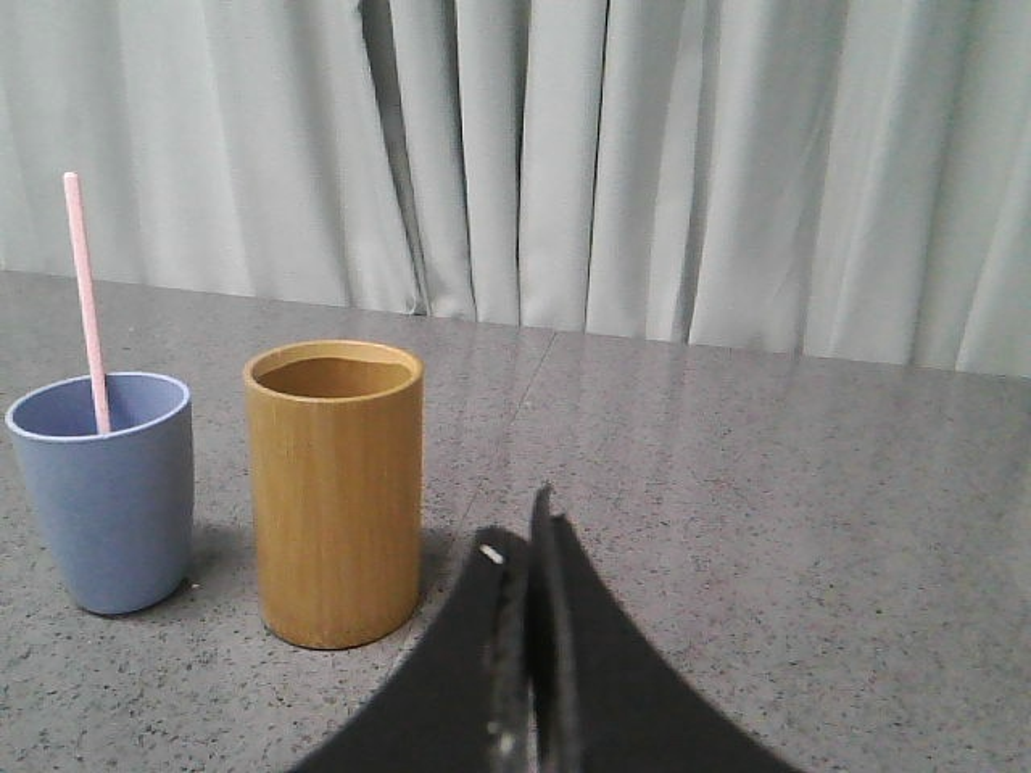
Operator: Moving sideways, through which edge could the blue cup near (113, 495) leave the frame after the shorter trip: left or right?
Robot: Left.
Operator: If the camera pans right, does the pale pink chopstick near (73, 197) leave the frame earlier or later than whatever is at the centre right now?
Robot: Earlier.
